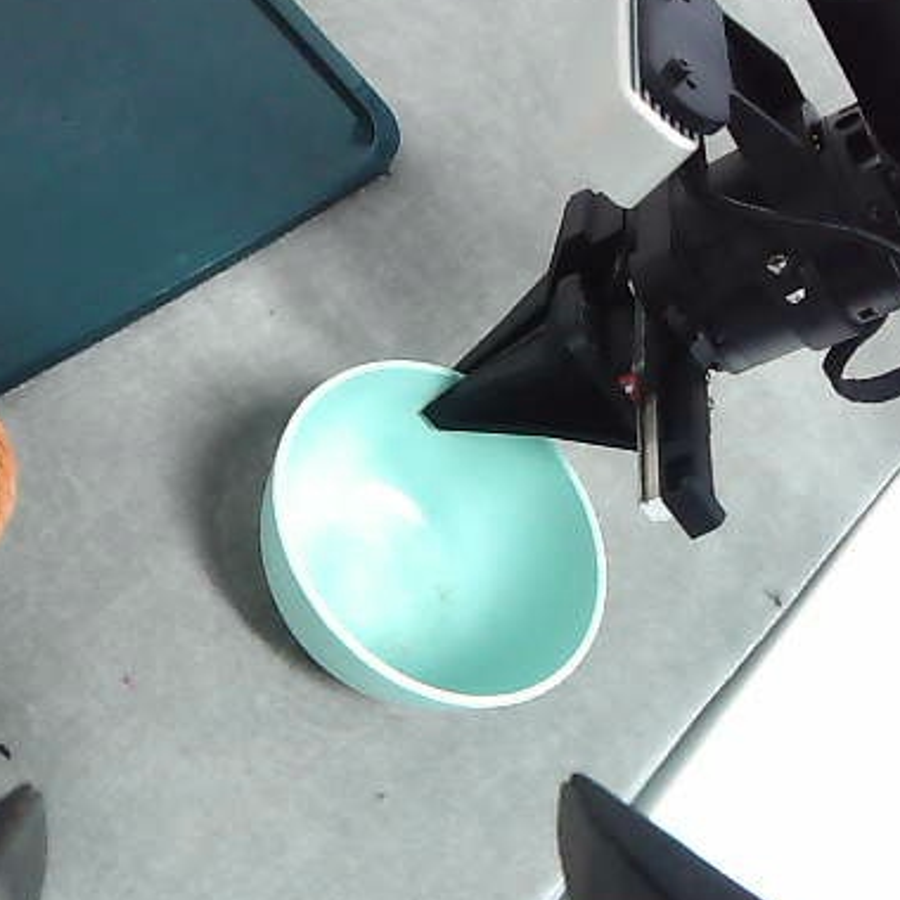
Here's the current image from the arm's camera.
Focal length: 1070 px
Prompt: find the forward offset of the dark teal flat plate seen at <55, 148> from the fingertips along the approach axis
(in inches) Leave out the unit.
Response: 13

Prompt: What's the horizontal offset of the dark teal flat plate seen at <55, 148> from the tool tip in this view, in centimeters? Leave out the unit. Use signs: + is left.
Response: 10

